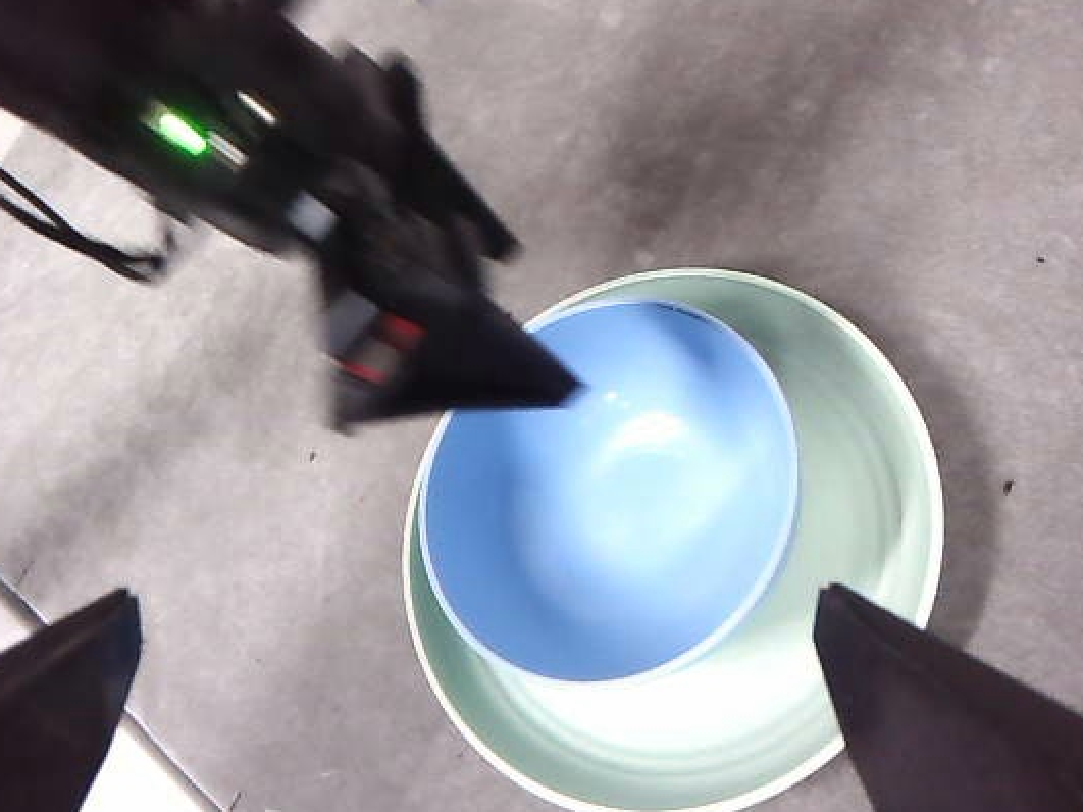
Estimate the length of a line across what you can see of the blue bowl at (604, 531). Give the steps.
True size: about 13.0 cm
Opposite edges: (609, 305), (609, 678)
Size in pixels = 678 - 305 = 373 px
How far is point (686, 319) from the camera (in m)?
0.319
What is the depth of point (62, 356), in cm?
61.1
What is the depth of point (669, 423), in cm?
36.3
